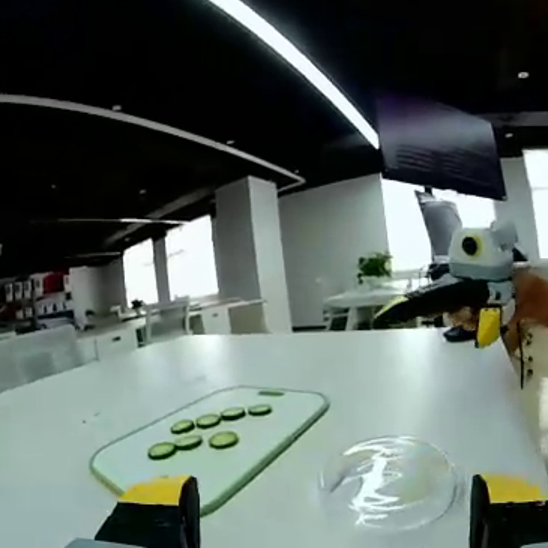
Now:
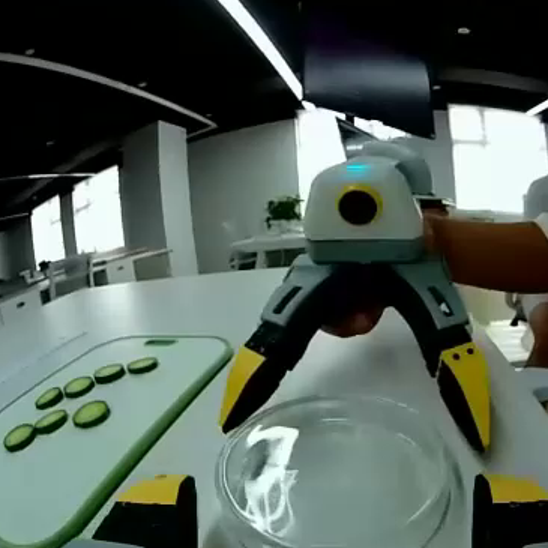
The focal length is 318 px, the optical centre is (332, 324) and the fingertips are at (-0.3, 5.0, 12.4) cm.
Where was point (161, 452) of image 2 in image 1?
[277, 467]
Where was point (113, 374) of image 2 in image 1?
[236, 414]
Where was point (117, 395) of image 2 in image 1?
[243, 429]
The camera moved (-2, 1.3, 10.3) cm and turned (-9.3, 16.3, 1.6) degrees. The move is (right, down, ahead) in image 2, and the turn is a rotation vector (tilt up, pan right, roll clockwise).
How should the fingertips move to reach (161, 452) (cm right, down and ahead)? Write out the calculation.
Same point in image 1: (277, 467)
Lens distortion: too large to triangulate
Depth by eye ≈ 16.0 cm
Right of the camera ≈ -10.3 cm
Down from the camera ≈ 7.7 cm
From the fingertips = (right, down, depth) - fingertips = (-10.3, 7.7, 16.0) - (-0.3, 5.0, 12.4) = (-10.0, 2.7, 3.6) cm
Between the fingers? no
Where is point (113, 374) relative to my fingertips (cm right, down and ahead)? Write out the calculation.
Same point in image 1: (236, 414)
Lens distortion: too large to triangulate
Depth by eye ≈ 23.6 cm
Right of the camera ≈ -19.9 cm
Down from the camera ≈ 4.5 cm
From the fingertips = (right, down, depth) - fingertips = (-19.9, 4.5, 23.6) - (-0.3, 5.0, 12.4) = (-19.6, -0.5, 11.2) cm
Between the fingers? no
